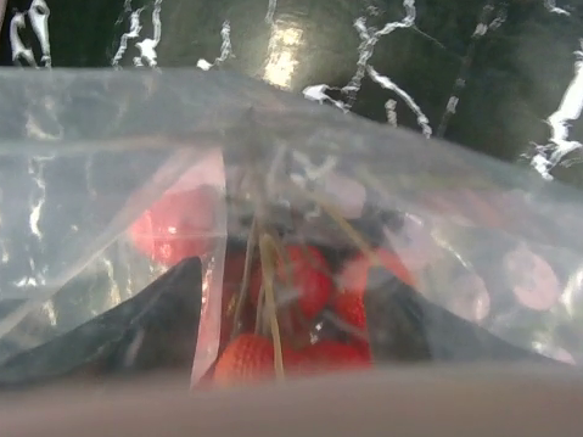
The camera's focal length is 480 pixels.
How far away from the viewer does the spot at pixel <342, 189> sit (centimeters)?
22 centimeters
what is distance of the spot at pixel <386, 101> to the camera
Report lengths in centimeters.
20 centimeters
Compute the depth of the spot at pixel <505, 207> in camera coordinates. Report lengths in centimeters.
20 centimeters
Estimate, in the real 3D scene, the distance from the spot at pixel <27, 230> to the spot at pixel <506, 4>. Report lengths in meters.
0.24 meters
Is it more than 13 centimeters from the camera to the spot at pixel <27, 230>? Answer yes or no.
yes
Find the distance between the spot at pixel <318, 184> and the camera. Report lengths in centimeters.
22 centimeters
